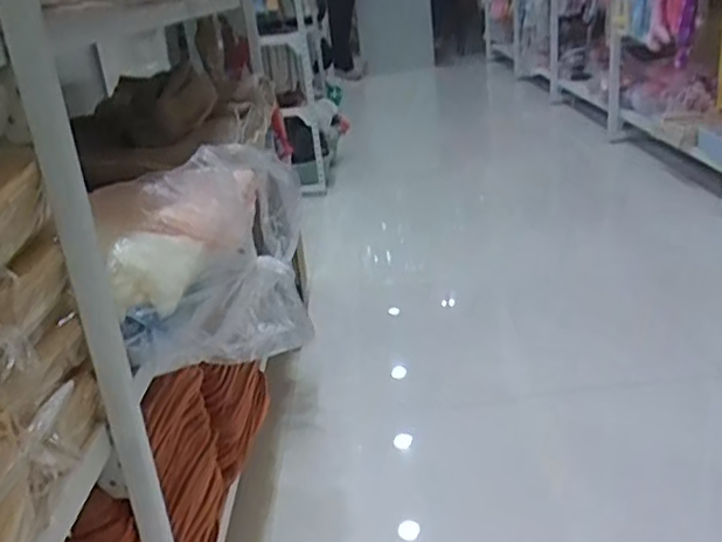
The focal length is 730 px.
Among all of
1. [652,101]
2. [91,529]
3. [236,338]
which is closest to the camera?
[91,529]

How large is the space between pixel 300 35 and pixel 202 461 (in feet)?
6.07

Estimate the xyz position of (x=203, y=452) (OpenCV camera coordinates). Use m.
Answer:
(-0.172, 0.199, 0.794)

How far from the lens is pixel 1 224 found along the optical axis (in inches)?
17.13

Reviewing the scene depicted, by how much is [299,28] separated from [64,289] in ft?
6.93

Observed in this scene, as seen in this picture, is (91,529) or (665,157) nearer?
(91,529)

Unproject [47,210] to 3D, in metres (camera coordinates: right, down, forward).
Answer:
(-0.215, -0.041, 0.498)

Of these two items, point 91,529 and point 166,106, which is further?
point 166,106

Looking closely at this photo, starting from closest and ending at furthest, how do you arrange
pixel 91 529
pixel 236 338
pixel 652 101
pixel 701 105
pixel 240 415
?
pixel 91 529 → pixel 236 338 → pixel 240 415 → pixel 701 105 → pixel 652 101

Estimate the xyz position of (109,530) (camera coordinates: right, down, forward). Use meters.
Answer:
(-0.202, 0.209, 0.583)

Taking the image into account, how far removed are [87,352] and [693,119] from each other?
2149 mm

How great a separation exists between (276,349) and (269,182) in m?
0.21

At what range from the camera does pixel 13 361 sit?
0.41 metres

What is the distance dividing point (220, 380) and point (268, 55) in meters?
1.72

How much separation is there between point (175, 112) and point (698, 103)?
1800 mm

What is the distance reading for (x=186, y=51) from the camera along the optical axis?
1.45 meters

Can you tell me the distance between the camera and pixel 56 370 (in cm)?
50.0

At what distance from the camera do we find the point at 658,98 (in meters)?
2.51

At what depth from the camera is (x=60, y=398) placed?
0.47 metres

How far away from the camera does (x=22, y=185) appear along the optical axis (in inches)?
18.61

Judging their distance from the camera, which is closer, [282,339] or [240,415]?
[282,339]

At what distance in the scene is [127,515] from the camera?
59.6cm

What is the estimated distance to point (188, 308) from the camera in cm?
64.0
